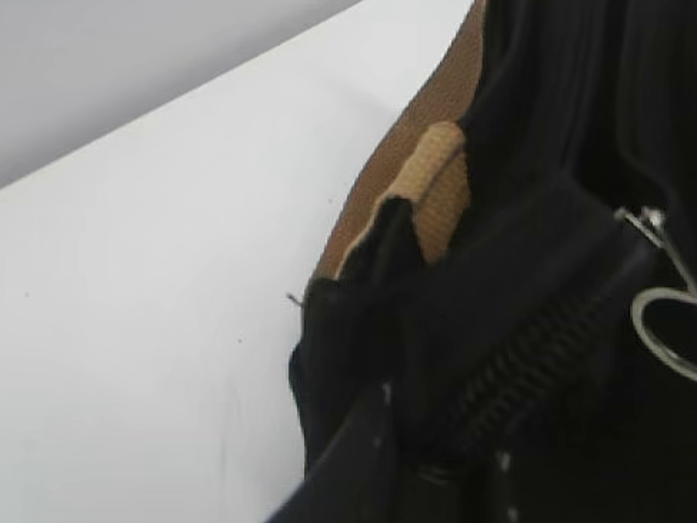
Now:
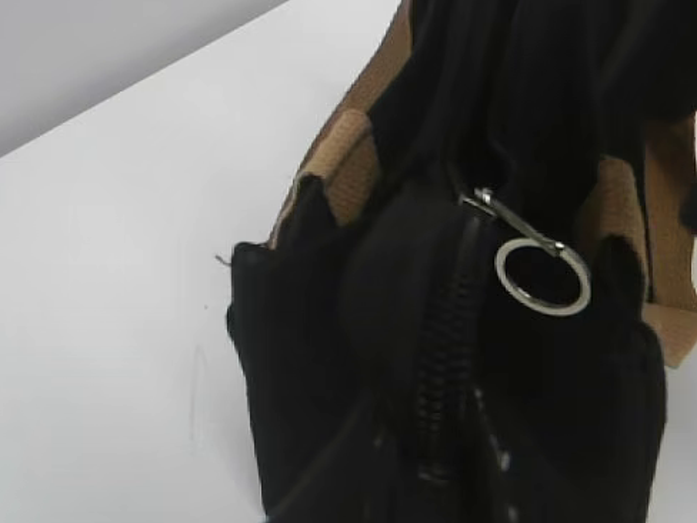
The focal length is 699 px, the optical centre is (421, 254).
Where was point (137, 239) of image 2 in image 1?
[174, 284]
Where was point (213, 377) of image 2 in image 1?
[264, 437]
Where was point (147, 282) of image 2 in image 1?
[187, 331]
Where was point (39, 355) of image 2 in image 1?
[71, 419]
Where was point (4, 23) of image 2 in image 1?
[25, 61]
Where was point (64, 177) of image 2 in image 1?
[94, 221]
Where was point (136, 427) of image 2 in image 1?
[181, 500]
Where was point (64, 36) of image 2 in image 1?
[89, 72]
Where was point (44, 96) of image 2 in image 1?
[70, 136]
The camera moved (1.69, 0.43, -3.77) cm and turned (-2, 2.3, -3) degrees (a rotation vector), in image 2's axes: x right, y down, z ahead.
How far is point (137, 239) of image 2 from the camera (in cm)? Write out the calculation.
Match in image 1: (174, 284)
Lens distortion: small
Corrected for the turn = (174, 284) rotated by (2, -2.3, 3) degrees = (142, 246)
Shift in y = 246 - 239 = 7 px, too small to triangulate
Estimated depth ≈ 36.5 cm
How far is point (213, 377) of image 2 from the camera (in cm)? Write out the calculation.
Match in image 1: (264, 437)
Lens distortion: small
Corrected for the turn = (264, 437) rotated by (2, -2.3, 3) degrees = (227, 404)
Shift in y = 404 - 377 = 27 px
Pixels from centre = 404 - 254 = 150 px
Depth = (focal length * move down - pixels from centre * move ahead) / shift = (699 * 0.43 - 150 * (-3.77)) / 27 = (300.57 - (-565.5)) / 27 = 866.07 / 27 = 32.1 cm
